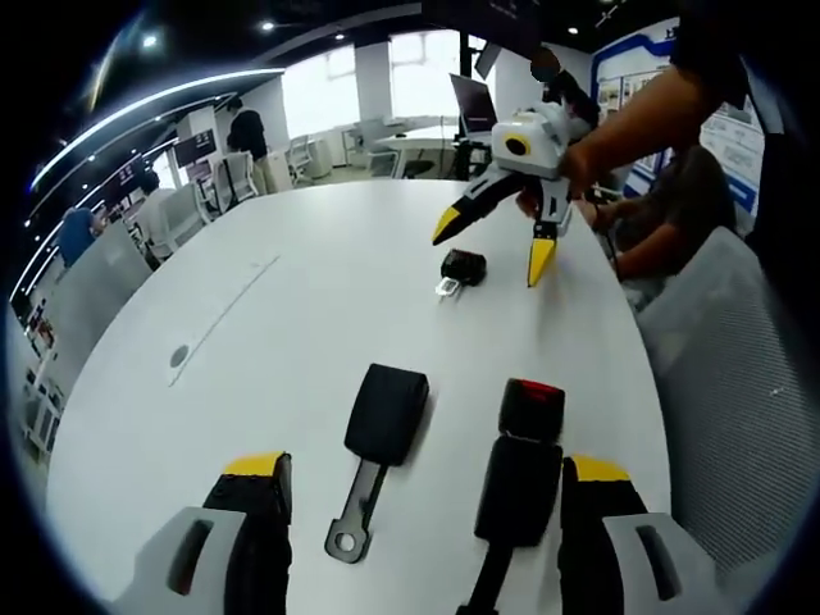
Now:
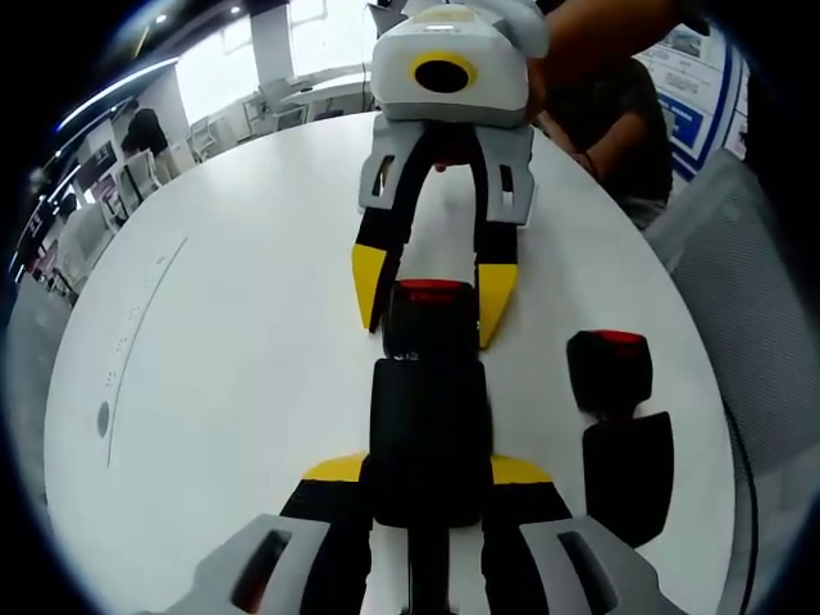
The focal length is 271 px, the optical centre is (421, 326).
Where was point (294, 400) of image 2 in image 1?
[333, 370]
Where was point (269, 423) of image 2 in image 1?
[313, 378]
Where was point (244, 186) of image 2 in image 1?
[333, 225]
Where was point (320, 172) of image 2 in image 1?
[392, 230]
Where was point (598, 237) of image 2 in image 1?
[585, 311]
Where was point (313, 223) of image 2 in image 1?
[376, 269]
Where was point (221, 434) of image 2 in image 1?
[279, 378]
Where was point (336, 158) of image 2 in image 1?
[406, 220]
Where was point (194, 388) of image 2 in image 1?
[270, 350]
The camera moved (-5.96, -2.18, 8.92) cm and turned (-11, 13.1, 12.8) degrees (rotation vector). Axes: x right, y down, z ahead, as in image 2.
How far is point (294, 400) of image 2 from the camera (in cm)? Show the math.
Match in image 1: (333, 370)
Lens distortion: too large to triangulate
Depth by eye ≈ 13.6 cm
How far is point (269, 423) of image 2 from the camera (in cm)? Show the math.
Match in image 1: (313, 378)
Lens distortion: too large to triangulate
Depth by eye ≈ 12.8 cm
